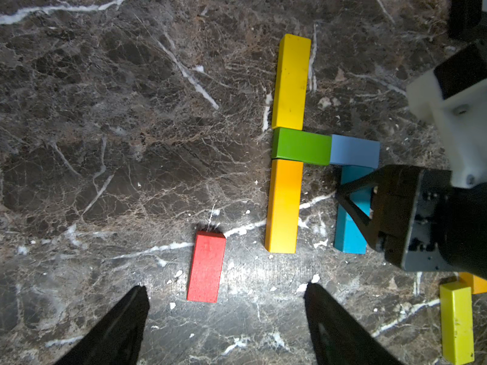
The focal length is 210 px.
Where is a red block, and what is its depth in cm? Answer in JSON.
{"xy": [207, 266], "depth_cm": 20.0}
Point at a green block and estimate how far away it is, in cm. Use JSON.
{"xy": [299, 147], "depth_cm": 21.3}
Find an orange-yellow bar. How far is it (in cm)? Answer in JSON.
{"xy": [284, 205], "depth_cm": 21.2}
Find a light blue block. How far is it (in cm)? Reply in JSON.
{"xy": [353, 150], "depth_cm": 22.4}
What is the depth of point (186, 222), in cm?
21.1
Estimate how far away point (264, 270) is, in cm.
22.5
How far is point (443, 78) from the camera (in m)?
0.14
